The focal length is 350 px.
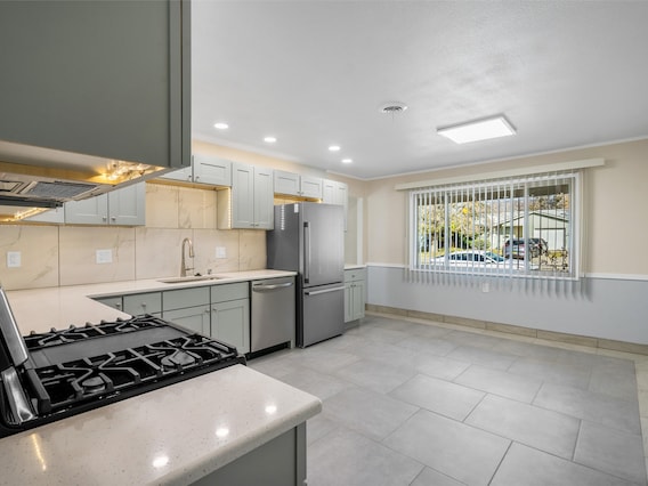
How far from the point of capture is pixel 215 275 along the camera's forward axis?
4.01 metres

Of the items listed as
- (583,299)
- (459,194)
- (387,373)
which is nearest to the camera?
(387,373)

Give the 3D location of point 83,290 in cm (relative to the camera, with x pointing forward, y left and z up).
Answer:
(278, 194, -38)

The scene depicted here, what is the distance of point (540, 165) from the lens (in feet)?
15.6

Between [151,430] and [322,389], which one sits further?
[322,389]

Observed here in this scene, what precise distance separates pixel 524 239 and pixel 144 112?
5.17 meters

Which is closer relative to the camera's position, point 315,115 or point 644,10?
point 644,10

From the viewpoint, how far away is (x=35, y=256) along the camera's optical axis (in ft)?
9.38

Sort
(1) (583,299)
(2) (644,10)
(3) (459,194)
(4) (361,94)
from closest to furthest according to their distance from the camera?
(2) (644,10) < (4) (361,94) < (1) (583,299) < (3) (459,194)

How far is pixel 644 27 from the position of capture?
81.1 inches

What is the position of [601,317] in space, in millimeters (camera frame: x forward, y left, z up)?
(4398, -3333, -899)

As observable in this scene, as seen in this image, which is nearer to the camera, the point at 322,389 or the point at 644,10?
the point at 644,10

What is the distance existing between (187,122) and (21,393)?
0.74 meters

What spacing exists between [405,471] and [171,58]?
90.4 inches

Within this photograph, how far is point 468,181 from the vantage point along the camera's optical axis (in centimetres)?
533

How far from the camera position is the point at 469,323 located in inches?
211

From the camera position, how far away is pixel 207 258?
13.5 feet

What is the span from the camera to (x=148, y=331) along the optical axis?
4.74ft

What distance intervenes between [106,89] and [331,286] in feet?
13.8

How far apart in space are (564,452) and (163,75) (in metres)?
2.90

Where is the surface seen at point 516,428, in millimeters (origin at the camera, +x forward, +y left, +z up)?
(2534, -1340, -1297)

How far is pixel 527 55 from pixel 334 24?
50.0 inches

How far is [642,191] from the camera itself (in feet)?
13.7
